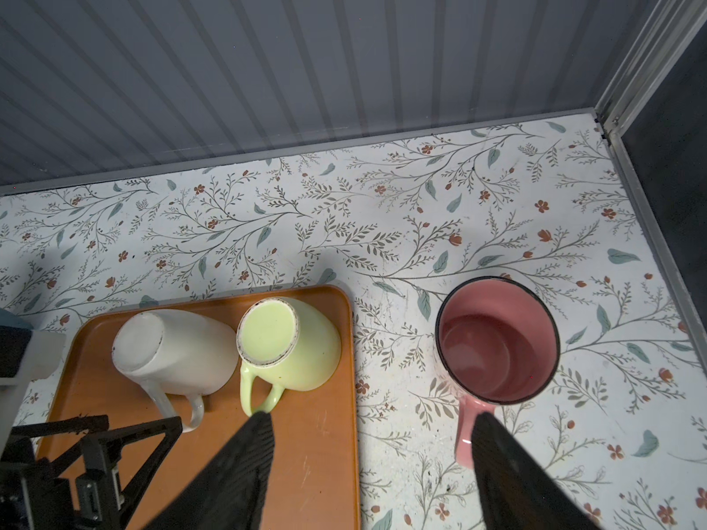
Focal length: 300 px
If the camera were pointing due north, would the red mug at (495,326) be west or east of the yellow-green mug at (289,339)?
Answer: east
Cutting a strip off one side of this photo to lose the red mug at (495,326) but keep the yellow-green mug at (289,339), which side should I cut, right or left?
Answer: right
